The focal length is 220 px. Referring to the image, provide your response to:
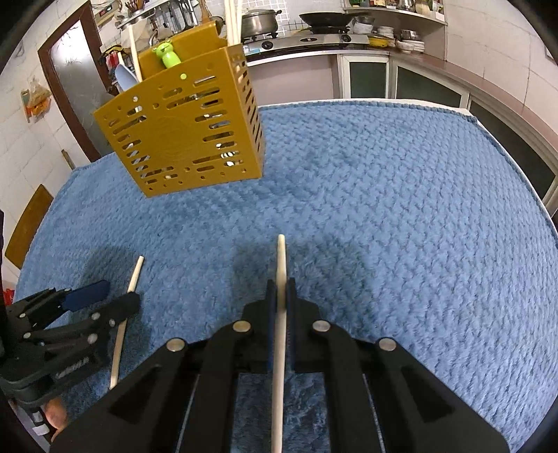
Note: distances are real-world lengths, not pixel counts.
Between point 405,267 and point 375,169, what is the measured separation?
0.106 metres

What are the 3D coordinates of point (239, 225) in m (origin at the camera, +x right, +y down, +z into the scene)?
(-0.034, -0.002, 0.176)

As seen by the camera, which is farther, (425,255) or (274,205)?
(274,205)

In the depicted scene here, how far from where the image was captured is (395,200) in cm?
16.5

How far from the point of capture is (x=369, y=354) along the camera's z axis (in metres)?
0.064

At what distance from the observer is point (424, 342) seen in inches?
3.81

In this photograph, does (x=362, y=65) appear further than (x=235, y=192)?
Yes

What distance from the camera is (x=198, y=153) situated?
184 millimetres

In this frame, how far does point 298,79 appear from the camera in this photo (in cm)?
90.5

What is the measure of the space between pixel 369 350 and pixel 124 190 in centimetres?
34.3

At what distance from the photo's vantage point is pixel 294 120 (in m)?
0.275

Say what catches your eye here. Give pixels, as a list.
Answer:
- gas stove (307, 40)
- lidded pot (259, 21)
- dark pan (324, 19)

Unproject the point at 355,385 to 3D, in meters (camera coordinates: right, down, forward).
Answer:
(0.021, 0.044, 0.046)

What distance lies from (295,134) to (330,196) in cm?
11.7

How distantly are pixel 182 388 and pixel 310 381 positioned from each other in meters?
0.077

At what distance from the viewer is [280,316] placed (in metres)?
0.113

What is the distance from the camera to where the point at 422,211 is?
153mm
